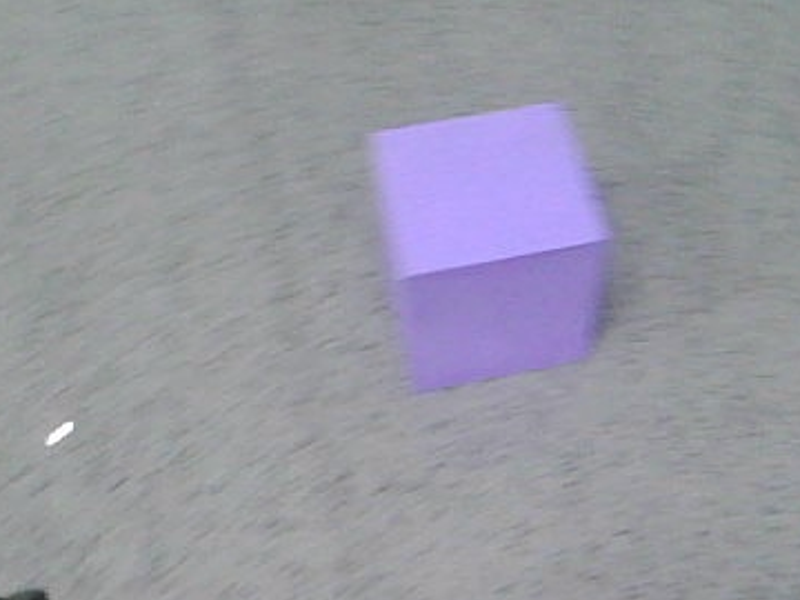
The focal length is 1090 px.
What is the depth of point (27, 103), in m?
0.442
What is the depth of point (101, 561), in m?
0.331
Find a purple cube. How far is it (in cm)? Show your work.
Location: (492, 214)
Opposite edges: (475, 117), (517, 369)
Span in the image = √((517 − 475)² + (369 − 117)²) = 255 px
Actual span ≈ 8.0 cm
Distance = focal length × actual span ÷ span in the image = 1090 × 8.0 ÷ 255 = 34.2 cm
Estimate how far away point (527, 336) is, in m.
0.345
